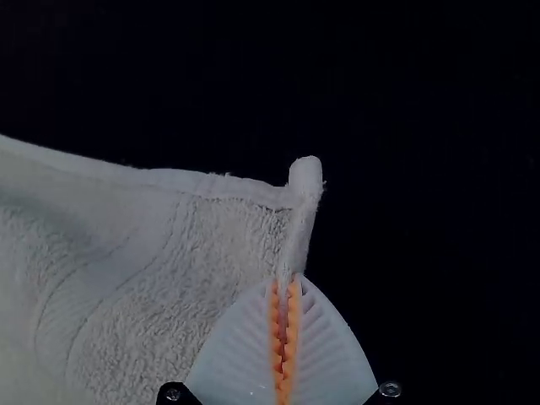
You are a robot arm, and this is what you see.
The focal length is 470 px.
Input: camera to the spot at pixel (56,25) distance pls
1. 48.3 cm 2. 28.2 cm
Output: 2. 28.2 cm
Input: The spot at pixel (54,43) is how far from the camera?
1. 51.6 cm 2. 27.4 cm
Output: 2. 27.4 cm
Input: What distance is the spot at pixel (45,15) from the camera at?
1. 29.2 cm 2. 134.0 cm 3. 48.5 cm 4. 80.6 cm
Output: 1. 29.2 cm
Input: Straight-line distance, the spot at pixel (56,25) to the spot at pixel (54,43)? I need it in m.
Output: 0.021 m.
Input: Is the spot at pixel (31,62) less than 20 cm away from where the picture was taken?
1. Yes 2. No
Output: 2. No
